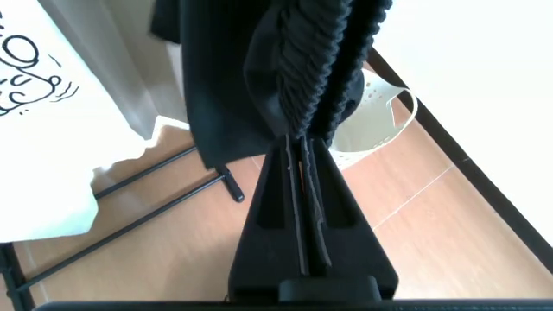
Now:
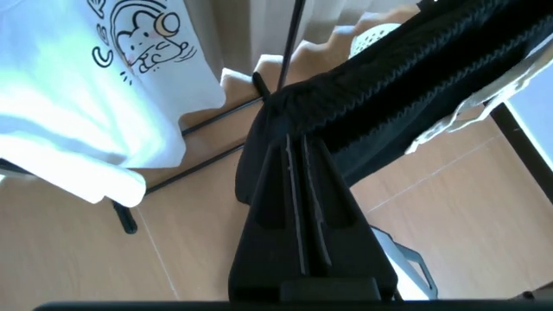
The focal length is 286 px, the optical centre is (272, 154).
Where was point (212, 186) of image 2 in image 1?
[144, 250]
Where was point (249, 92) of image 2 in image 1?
[185, 141]
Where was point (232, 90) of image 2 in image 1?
[169, 139]
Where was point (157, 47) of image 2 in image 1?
[13, 83]
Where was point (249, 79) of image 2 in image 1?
[186, 126]
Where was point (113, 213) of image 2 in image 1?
[8, 302]
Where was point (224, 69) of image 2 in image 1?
[158, 117]
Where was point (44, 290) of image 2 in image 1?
out of view
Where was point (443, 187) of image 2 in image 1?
[406, 226]
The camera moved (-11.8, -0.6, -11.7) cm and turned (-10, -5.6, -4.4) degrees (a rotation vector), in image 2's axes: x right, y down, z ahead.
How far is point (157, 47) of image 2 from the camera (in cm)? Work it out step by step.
Same point in image 1: (13, 83)
Lens distortion: small
Without the rotation = (13, 83) rotated by (10, 5.6, 4.4) degrees = (53, 16)
Disparity in x = 53 - 157 = -104 px
Pixels from centre = 53 - 272 = -219 px
Depth = (focal length * move right - pixels from centre * move ahead) / disparity = (286 * (-11.8) - (-219) * (-11.7)) / (-104) = (-3374.8 - 2562.3) / (-104) = -5937.1 / (-104) = 57.1 cm
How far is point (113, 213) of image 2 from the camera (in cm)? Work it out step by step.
Same point in image 1: (8, 302)
Lens distortion: small
Without the rotation = (8, 302) rotated by (10, 5.6, 4.4) degrees = (62, 218)
Disparity in x = 62 - 113 = -51 px
Pixels from centre = 62 - 272 = -210 px
Depth = (focal length * move right - pixels from centre * move ahead) / disparity = (286 * (-11.8) - (-210) * (-11.7)) / (-51) = (-3374.8 - 2457) / (-51) = -5831.8 / (-51) = 114.3 cm
